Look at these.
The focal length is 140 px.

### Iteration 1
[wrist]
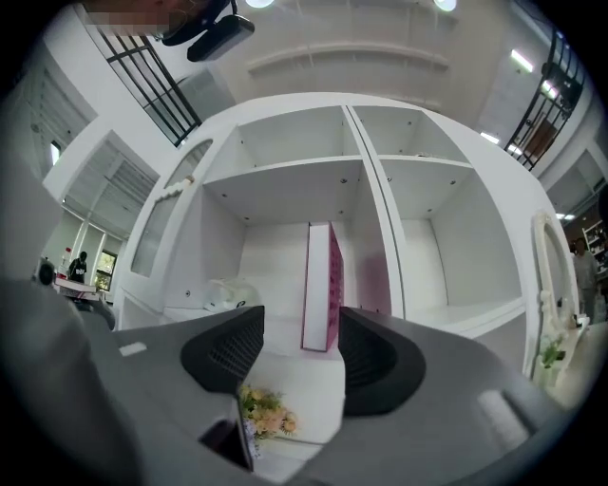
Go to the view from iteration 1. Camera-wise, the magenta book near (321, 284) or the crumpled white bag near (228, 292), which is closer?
the magenta book
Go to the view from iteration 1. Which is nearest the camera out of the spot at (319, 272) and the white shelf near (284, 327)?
the spot at (319, 272)

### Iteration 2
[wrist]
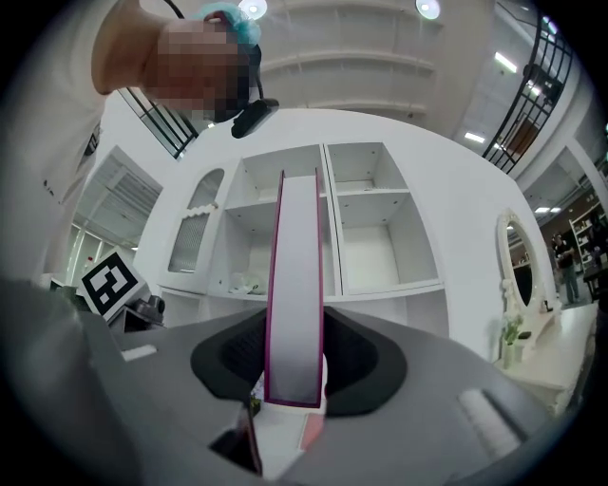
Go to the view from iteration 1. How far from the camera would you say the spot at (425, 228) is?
39.9 cm
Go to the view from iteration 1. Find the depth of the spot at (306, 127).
45.8 cm

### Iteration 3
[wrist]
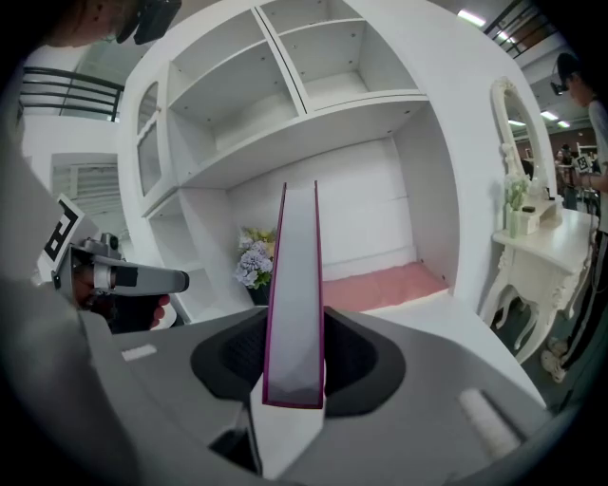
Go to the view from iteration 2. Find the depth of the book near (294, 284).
9.4 cm
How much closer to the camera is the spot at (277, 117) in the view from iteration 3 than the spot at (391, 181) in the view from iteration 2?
7.2 cm
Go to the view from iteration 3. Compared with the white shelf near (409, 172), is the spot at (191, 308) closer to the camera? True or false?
false
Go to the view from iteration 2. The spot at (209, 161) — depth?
115.4 cm
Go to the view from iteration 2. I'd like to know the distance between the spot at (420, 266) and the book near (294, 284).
48.6 cm
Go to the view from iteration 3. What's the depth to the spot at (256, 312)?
9.4 cm
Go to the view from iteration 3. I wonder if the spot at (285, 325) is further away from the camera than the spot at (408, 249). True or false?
false
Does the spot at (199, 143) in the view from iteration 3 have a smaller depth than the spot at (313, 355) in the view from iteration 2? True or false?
false
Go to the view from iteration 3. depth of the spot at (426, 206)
36.5 cm
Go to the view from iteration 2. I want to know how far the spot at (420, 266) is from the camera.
38.5 cm
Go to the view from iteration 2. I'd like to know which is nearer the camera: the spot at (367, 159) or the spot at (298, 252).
the spot at (298, 252)
